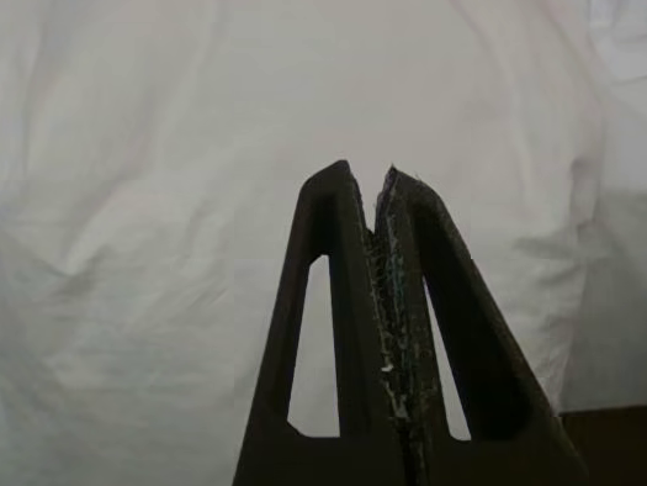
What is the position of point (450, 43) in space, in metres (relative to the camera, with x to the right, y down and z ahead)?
(0.086, -0.135, 0.543)

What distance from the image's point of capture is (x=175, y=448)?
50.2 cm

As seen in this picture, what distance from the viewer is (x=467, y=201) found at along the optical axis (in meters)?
0.499

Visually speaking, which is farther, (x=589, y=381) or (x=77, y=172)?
(x=589, y=381)

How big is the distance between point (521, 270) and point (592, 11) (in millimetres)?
275

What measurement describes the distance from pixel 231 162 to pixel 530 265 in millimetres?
198

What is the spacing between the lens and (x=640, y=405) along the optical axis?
68.6 centimetres

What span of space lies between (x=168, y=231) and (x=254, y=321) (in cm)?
7.6

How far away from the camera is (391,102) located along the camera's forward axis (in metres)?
0.520

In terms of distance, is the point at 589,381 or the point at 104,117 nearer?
the point at 104,117

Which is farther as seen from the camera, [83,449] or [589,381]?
[589,381]

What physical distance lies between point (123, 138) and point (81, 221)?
6.0 cm

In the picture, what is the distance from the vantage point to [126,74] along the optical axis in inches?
20.59

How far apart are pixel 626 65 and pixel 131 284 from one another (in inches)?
15.55

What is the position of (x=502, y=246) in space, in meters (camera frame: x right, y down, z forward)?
(0.110, 0.003, 0.493)

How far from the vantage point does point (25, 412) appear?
51.3 cm

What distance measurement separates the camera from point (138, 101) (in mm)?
514

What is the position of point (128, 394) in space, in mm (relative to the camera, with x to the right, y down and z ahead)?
(-121, 94, 491)

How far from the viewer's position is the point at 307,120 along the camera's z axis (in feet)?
1.678

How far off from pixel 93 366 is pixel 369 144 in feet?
0.722

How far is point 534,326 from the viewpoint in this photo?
0.501m
